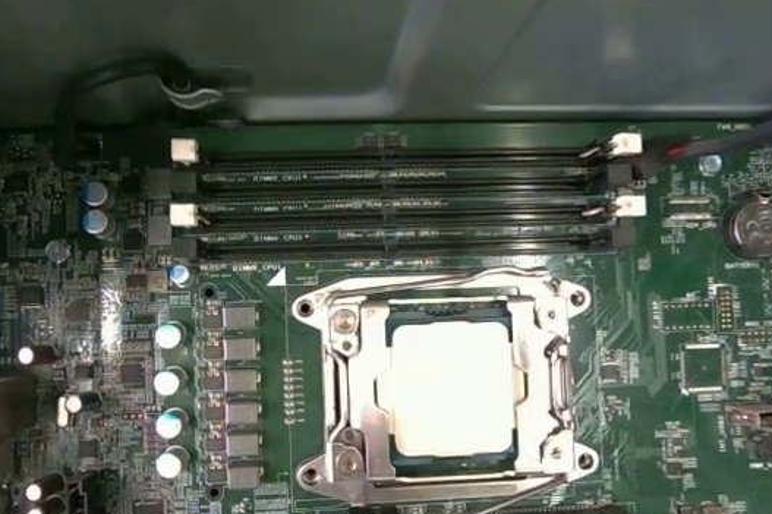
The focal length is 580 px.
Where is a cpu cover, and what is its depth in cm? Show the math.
Position in the image: (552, 380)
Edges: (324, 390), (570, 379)
Size in pixels = sqrt((570 - 324)^2 + (390 - 379)^2) = 246 px
Physical size ≈ 8.2 cm
Depth = focal length * physical size / size in pixels = 580 * 8.2 / 246 = 19.3 cm
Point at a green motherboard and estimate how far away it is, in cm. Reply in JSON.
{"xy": [27, 218], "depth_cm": 19.1}
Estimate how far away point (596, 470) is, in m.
0.20
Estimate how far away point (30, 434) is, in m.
0.19
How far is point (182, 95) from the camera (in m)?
0.17
